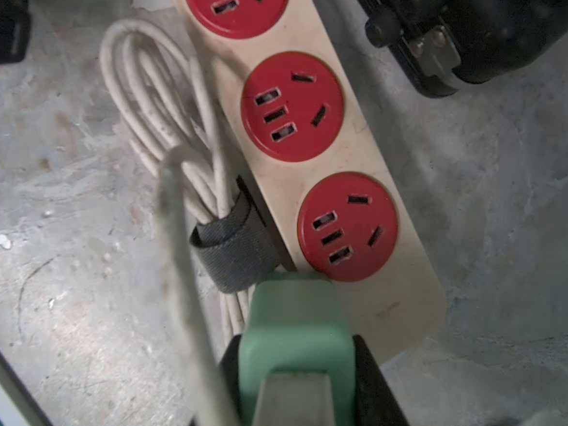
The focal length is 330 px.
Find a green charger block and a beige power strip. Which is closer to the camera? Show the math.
Green charger block: pixel (293, 326), depth ≈ 7.2 cm
Beige power strip: pixel (297, 109), depth ≈ 11.2 cm
Depths: 7.2 < 11.2
Answer: green charger block
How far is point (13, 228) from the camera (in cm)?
12.9
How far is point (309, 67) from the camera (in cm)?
11.2
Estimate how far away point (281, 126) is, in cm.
11.1
